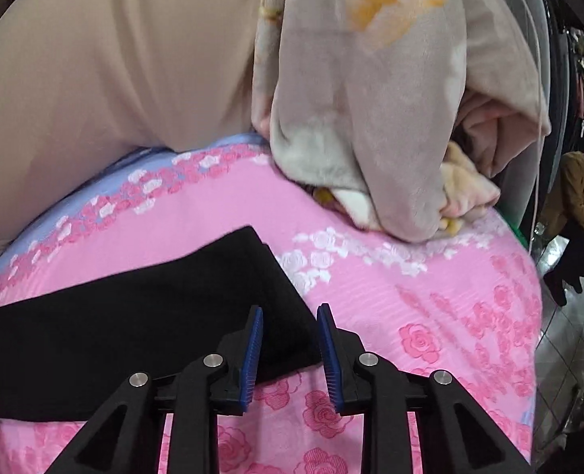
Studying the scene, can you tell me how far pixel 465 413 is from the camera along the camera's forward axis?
0.05m

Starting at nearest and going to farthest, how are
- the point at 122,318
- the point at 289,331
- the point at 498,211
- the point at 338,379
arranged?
the point at 338,379
the point at 289,331
the point at 122,318
the point at 498,211

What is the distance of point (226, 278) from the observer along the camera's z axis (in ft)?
0.62

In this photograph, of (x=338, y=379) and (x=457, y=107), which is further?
(x=457, y=107)

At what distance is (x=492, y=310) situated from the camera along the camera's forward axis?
208 millimetres

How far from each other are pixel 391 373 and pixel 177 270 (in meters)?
0.19

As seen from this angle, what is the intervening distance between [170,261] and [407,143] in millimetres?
253

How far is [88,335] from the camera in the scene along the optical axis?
0.16m

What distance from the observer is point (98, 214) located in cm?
32.7

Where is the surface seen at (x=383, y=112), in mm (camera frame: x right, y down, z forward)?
(92, -127, 220)

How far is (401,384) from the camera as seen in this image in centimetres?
6.1

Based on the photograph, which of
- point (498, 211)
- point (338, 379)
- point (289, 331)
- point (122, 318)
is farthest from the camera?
point (498, 211)

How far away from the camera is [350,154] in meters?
0.30

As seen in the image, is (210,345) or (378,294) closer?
(210,345)

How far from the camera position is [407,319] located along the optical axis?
167 millimetres

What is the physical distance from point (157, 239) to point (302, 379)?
0.22 meters

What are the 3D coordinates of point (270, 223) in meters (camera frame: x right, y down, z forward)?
(-0.023, -0.014, 0.262)

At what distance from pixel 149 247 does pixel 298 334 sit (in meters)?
0.20

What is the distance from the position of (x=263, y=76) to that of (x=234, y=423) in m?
0.40

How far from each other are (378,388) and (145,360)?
0.565 feet

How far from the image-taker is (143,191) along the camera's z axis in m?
0.36

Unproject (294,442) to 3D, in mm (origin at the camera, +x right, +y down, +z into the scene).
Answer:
(2, 120, 110)

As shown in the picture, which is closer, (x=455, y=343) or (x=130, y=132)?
(x=455, y=343)
